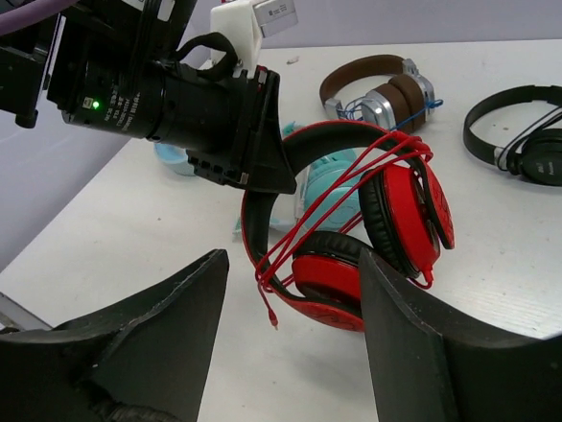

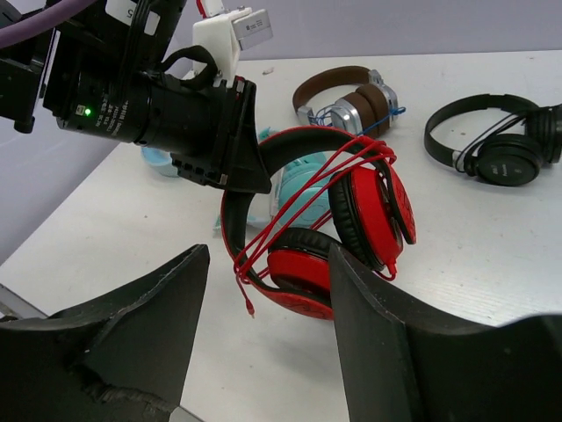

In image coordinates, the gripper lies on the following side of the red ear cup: left.
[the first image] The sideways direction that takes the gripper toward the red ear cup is right.
